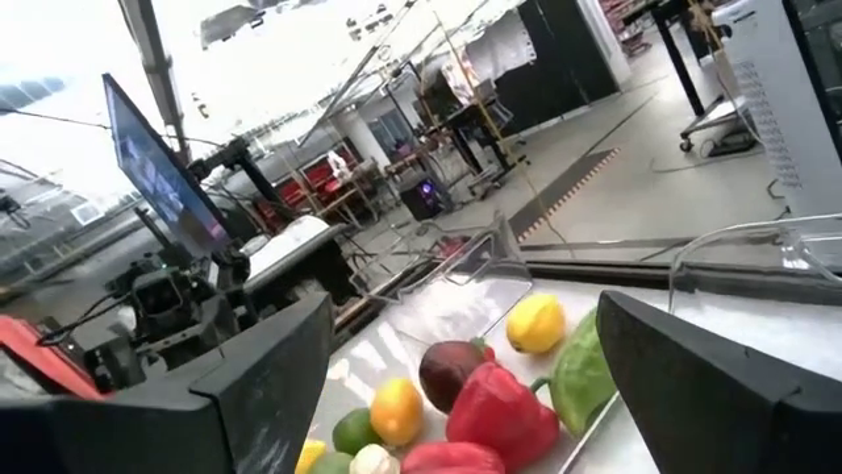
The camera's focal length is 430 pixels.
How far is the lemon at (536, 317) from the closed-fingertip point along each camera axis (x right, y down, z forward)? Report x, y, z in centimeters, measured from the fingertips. (9.5, 5.7, 30.2)
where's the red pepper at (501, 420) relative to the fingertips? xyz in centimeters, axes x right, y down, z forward (4.3, 11.1, 19.5)
